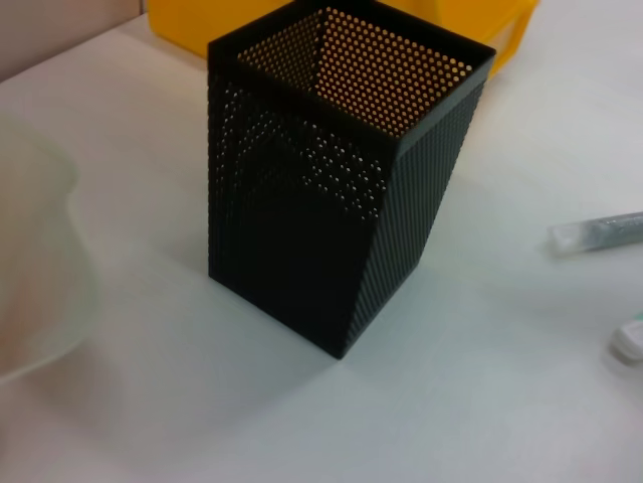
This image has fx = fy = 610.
Q1. Estimate how far from the lens the spot at pixel 502,134 is. Report lengths in m. Answer in a sentence.
A1. In this image, the depth of the spot at pixel 502,134 is roughly 0.374 metres.

Q2. Is the spot at pixel 97,33 in front of the spot at pixel 324,206, as seen from the camera? Reply YES or NO.
A2. NO

Q3. What's the 3D distance the spot at pixel 606,408 to the spot at pixel 621,450, in m? Answer in a sentence.
A3. The distance separating the spot at pixel 606,408 and the spot at pixel 621,450 is roughly 0.018 metres.

Q4. Please report the distance between the lens and the spot at pixel 539,44. Report lengths in m. Answer in a sentence.
A4. In camera coordinates, the spot at pixel 539,44 has a depth of 0.453 metres.

Q5. How far back from the lens is the spot at pixel 606,408, in m? Answer in a sentence.
A5. The spot at pixel 606,408 has a depth from the camera of 0.254 metres.

